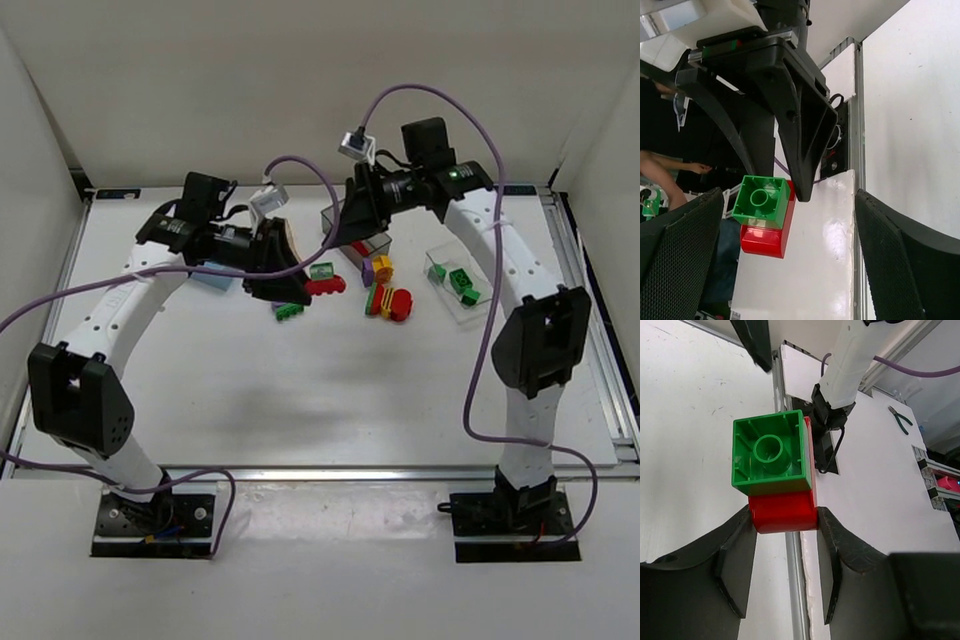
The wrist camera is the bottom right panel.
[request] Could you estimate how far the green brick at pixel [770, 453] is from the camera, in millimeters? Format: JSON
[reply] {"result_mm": 124}
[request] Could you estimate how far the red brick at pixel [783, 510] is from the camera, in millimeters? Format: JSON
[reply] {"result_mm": 126}
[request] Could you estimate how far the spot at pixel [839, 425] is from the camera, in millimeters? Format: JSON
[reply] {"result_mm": 558}
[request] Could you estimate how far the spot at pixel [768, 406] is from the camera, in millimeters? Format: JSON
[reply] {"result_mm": 610}
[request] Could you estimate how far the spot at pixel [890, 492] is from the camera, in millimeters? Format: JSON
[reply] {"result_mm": 728}
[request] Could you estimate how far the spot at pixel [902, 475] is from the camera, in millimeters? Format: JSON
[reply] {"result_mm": 801}
